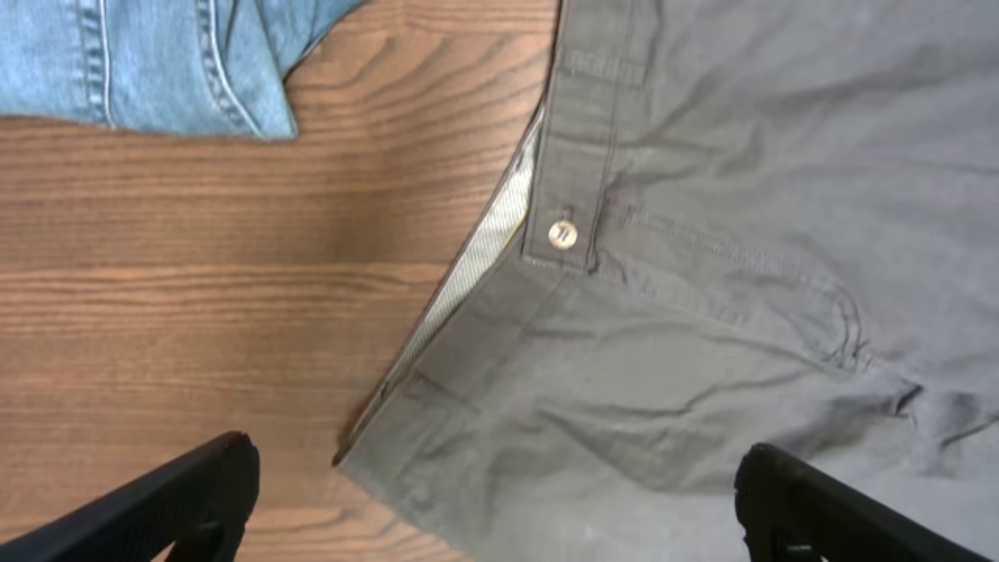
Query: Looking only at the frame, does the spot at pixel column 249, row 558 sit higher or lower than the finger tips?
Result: lower
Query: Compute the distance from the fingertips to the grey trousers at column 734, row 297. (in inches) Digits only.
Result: 10.0
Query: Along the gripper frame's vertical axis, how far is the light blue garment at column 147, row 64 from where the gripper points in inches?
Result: 2.4 up
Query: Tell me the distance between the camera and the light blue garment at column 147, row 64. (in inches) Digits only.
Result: 9.3
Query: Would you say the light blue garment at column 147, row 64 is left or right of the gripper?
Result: left
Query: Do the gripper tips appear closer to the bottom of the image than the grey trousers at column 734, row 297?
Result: yes
